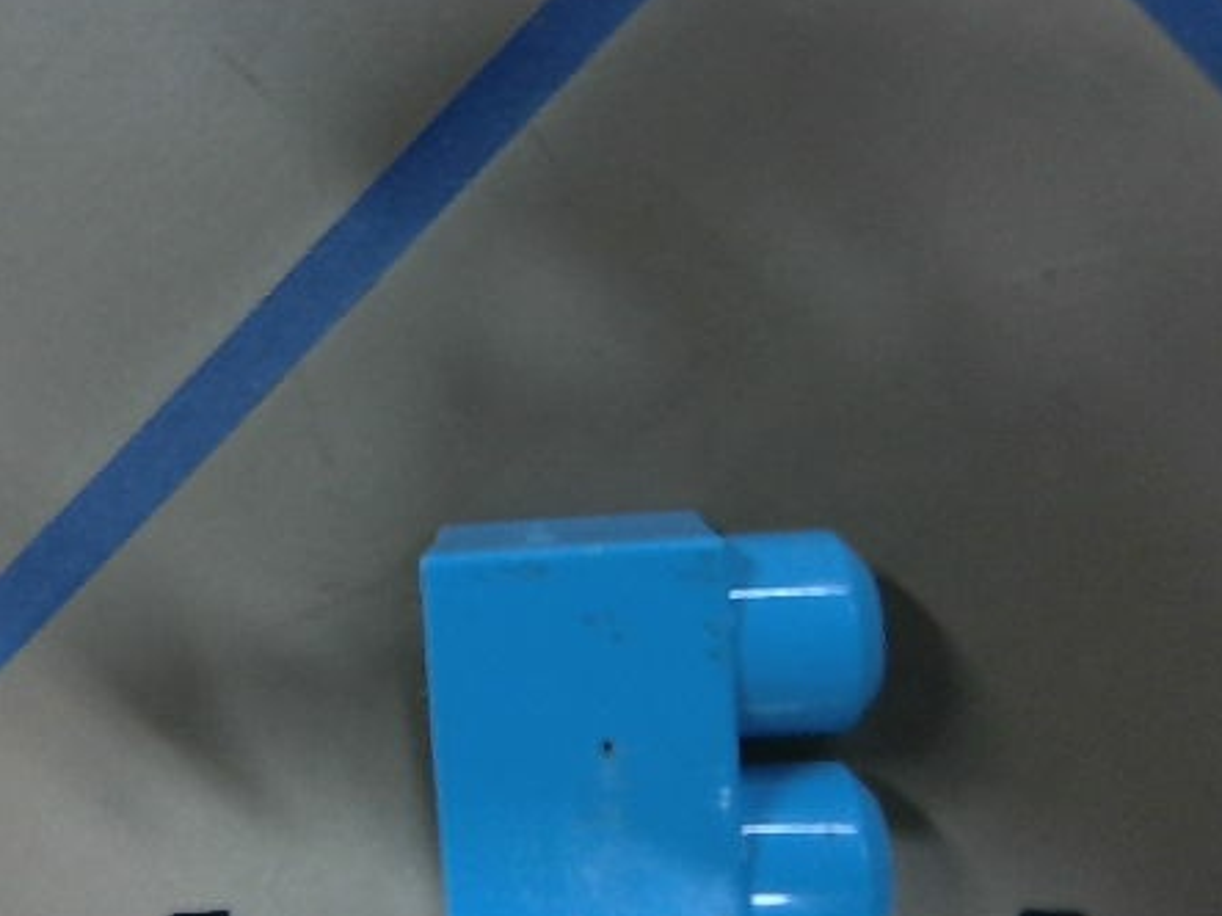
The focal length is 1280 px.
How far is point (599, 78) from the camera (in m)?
0.18
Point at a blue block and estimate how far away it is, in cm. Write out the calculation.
Location: (633, 873)
Edge pixels: (443, 835), (881, 819)
Span in pixels = √((881 − 443)² + (835 − 819)²) = 438 px
Actual span ≈ 5.7 cm
Distance = focal length × actual span / span in pixels = 1280 × 5.7 / 438 = 16.7 cm
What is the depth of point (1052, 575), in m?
0.18
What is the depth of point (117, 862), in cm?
19.3
